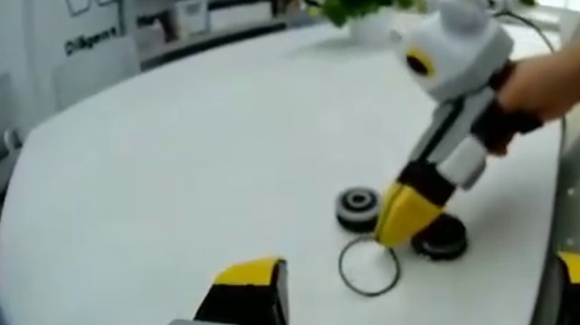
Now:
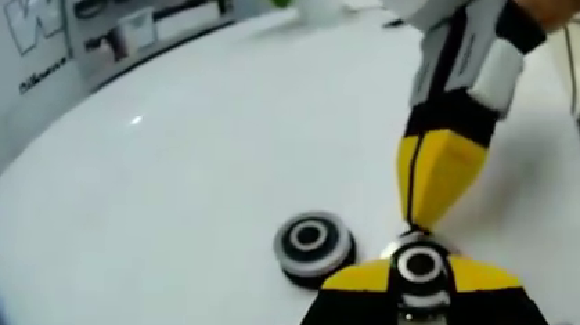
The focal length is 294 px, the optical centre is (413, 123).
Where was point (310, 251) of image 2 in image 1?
[359, 207]
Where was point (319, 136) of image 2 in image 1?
[366, 143]
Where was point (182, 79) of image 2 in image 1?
[245, 76]
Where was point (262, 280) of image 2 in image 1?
[320, 225]
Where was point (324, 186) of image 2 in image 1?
[368, 176]
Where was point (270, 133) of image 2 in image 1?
[329, 135]
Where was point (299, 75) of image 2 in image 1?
[352, 93]
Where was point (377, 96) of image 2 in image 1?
[412, 120]
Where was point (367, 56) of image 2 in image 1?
[408, 85]
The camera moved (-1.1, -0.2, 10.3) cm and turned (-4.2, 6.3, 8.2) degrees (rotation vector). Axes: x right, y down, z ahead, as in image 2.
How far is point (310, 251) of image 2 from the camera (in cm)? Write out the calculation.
In image 1: (359, 207)
Lens distortion: too large to triangulate
Depth ≈ 12.7 cm
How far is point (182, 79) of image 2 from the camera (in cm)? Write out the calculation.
In image 1: (245, 76)
Lens distortion: too large to triangulate
Depth ≈ 45.5 cm
